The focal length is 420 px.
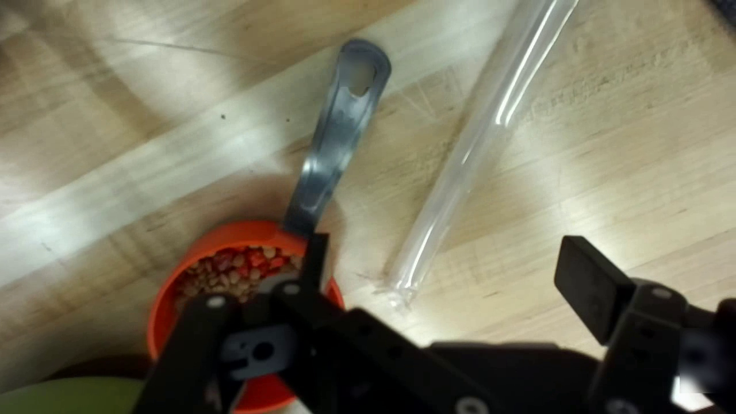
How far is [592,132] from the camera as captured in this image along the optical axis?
180 mm

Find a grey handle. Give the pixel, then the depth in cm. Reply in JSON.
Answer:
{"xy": [339, 138], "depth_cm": 16.7}

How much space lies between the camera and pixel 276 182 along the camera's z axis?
0.597 feet

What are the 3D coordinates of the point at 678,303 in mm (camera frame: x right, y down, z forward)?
(82, 26, 112)

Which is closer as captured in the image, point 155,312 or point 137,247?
point 155,312

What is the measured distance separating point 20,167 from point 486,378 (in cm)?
19.5

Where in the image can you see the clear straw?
(460, 167)

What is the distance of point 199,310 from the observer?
0.103 metres

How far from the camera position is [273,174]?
0.180m

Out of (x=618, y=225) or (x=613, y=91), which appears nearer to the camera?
(x=613, y=91)

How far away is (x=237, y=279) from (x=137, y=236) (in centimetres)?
5.0

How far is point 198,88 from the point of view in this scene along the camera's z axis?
16.3 cm

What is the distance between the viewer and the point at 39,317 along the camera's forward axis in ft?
0.674

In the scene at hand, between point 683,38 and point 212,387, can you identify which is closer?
point 212,387

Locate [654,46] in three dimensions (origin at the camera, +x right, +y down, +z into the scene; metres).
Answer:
(0.112, -0.063, 0.166)

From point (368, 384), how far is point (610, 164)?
15.9 centimetres

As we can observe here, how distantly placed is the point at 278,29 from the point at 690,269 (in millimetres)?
228

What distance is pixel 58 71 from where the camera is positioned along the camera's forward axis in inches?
6.23

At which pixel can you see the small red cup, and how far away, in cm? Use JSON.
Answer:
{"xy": [241, 230], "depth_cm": 17.7}

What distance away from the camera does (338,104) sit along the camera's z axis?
0.163 metres
